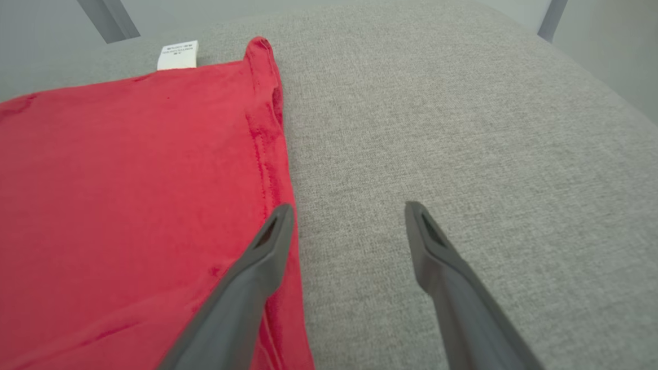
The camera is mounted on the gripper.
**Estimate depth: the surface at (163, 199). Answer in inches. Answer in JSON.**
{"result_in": 5.5}

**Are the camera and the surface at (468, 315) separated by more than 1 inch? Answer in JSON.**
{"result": true}

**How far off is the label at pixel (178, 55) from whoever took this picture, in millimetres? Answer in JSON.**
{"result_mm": 206}

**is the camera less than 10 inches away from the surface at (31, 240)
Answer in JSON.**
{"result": true}

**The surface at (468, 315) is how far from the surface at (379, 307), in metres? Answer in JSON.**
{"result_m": 0.046}

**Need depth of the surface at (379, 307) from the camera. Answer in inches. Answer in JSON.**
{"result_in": 4.1}

